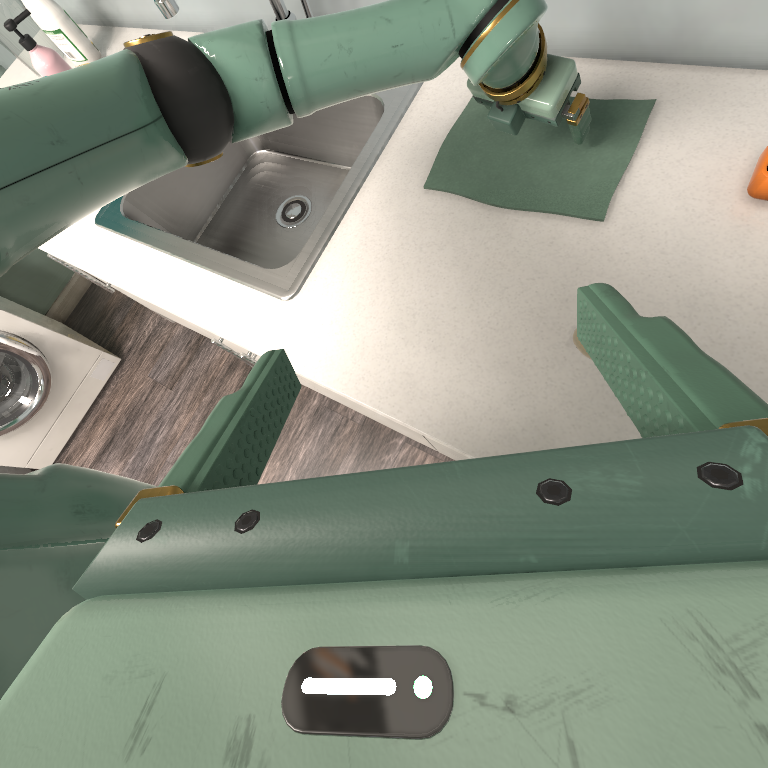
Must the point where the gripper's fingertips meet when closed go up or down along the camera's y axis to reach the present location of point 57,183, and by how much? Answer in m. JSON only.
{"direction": "up", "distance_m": 0.106}

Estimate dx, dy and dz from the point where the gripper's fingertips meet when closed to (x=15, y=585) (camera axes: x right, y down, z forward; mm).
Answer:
(-170, 101, 12)

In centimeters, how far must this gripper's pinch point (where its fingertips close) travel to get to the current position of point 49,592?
20.0

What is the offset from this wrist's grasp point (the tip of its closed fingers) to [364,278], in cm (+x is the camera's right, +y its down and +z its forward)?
(-4.4, -13.9, 42.0)

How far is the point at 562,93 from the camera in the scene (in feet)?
1.341

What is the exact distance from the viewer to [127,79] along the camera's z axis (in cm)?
27.5

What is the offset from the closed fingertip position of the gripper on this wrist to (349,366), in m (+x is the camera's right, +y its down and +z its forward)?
(-0.063, -0.008, 0.382)

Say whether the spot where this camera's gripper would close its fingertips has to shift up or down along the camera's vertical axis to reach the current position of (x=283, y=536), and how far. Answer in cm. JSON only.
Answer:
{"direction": "down", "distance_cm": 4.1}

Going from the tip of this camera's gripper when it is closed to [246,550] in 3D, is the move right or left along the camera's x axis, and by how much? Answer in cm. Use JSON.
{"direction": "left", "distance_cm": 3.7}

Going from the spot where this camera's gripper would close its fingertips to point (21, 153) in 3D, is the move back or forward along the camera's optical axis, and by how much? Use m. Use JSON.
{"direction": "forward", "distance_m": 0.069}

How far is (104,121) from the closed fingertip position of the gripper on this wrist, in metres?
0.277

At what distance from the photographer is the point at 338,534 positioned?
0.198ft

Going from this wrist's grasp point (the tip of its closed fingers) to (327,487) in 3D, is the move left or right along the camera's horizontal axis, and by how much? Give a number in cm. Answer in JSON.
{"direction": "left", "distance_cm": 2.5}

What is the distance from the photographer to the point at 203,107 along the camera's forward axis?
0.318 metres

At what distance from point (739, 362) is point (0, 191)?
624mm

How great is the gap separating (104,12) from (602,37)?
4.012 feet

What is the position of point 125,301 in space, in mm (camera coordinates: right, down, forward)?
(-1360, -434, 2042)

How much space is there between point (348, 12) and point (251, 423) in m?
0.385

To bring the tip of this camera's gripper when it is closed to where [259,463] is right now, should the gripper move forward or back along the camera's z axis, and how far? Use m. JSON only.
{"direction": "back", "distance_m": 0.023}

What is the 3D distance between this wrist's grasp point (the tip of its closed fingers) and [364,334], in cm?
39.7
